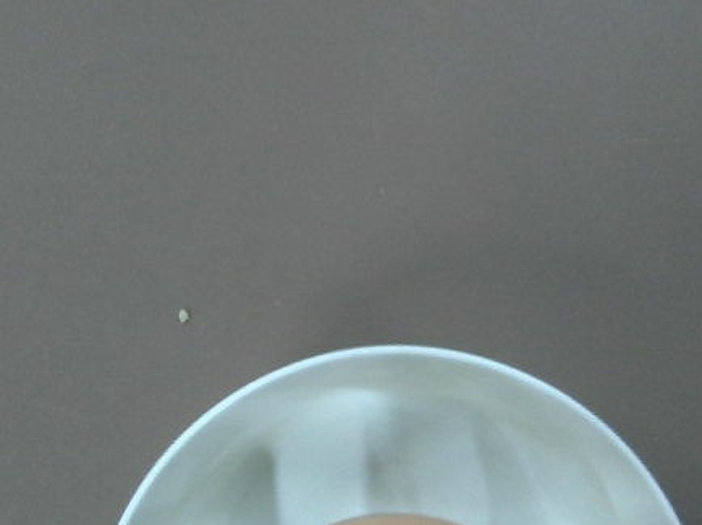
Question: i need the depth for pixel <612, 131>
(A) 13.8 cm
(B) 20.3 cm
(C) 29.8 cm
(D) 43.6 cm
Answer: (B)

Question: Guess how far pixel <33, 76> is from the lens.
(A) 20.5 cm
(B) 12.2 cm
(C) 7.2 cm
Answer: (A)

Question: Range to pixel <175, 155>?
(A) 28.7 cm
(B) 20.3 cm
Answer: (B)

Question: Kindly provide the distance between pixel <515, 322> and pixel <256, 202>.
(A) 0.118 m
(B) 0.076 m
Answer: (B)

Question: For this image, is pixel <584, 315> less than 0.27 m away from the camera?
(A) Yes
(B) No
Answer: (A)

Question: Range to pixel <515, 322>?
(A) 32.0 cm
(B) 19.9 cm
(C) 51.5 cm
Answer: (B)

